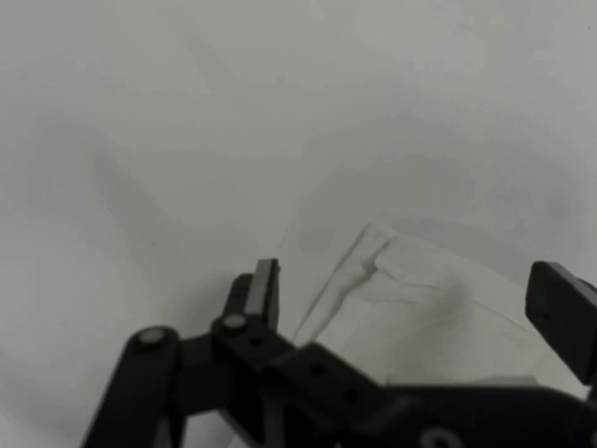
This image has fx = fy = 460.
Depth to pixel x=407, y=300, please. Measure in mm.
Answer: That's 192 mm.
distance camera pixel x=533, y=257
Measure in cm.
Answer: About 19.7 cm from the camera.
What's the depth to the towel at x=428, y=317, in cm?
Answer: Looks like 19.6 cm.
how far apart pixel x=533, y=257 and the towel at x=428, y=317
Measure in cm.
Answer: That's roughly 5.4 cm.
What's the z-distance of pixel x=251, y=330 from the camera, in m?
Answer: The depth is 0.113 m.
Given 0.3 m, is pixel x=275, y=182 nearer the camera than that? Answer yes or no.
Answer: yes
